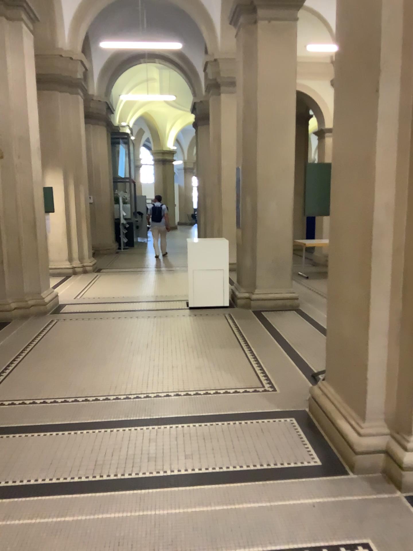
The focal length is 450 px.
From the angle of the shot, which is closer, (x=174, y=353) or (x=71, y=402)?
(x=71, y=402)

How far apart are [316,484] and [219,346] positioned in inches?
94.4

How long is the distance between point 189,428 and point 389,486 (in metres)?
1.28

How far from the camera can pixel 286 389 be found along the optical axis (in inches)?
146

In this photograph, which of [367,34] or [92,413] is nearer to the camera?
[367,34]

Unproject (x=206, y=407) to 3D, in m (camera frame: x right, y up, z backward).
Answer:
(0.01, -1.03, -3.42)

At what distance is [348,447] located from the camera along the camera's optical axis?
8.66 ft

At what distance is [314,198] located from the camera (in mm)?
3480

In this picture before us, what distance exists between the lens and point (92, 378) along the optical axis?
3.97 m

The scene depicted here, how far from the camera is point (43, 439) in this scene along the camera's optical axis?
298 cm

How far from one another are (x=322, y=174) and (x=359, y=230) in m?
0.96

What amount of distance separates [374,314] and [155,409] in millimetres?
1776

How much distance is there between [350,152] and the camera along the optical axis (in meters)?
2.75

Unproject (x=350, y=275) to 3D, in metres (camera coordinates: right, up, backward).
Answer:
(0.89, -0.04, -2.80)

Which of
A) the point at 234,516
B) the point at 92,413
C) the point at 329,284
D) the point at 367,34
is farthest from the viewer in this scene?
the point at 92,413

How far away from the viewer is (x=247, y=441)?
2.92 meters

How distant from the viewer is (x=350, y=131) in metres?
2.73

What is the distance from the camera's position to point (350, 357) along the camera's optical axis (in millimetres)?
2834

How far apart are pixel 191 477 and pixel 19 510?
890mm

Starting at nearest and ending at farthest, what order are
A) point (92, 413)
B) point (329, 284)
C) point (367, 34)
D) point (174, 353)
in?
1. point (367, 34)
2. point (329, 284)
3. point (92, 413)
4. point (174, 353)

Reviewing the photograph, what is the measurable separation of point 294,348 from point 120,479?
2570mm

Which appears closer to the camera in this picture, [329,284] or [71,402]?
[329,284]

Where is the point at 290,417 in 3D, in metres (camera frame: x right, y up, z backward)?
(0.60, -1.05, -3.24)
